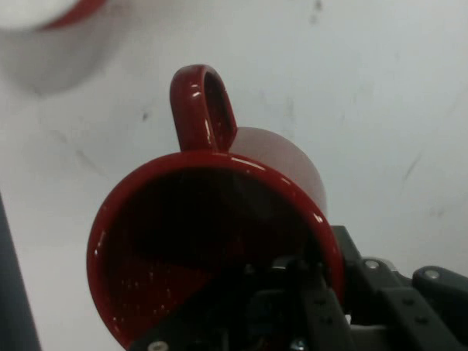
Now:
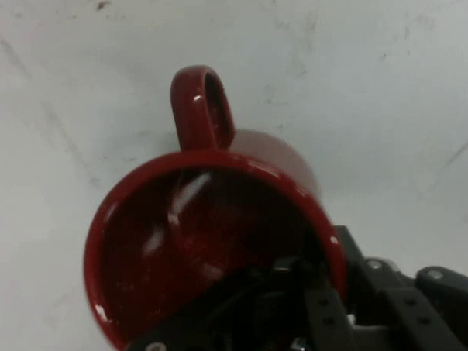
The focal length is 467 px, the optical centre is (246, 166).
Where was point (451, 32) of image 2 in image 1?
[390, 91]
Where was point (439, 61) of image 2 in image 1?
[386, 112]
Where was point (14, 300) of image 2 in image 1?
[111, 342]
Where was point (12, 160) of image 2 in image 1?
hidden
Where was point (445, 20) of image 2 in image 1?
[384, 84]
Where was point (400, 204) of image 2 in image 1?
[382, 215]
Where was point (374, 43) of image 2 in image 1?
[340, 107]
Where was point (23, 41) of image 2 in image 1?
[96, 149]
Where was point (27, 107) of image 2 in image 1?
[104, 194]
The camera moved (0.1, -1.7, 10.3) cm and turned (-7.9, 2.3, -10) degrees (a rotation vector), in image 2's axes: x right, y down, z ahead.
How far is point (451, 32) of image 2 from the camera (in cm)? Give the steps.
Match in image 1: (390, 91)
Lens distortion: small
Corrected for the turn = (390, 91) rotated by (7.9, -2.3, 10) degrees = (390, 50)
Shift in x = 390 - 451 = -61 px
Pixels from centre = 390 - 246 = 144 px
Depth = (focal length * move right - pixels from centre * move ahead) / shift = (467 * 0.1 - 144 * 10.3) / (-61) = (46.7 - 1483.2) / (-61) = -1436.5 / (-61) = 23.5 cm
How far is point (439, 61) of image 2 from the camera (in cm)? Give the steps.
Match in image 1: (386, 112)
Lens distortion: small
Corrected for the turn = (386, 112) rotated by (7.9, -2.3, 10) degrees = (382, 71)
Shift in x = 382 - 439 = -57 px
Pixels from centre = 382 - 246 = 136 px
Depth = (focal length * move right - pixels from centre * move ahead) / shift = (467 * 0.1 - 136 * 10.3) / (-57) = (46.7 - 1400.8) / (-57) = -1354.1 / (-57) = 23.8 cm
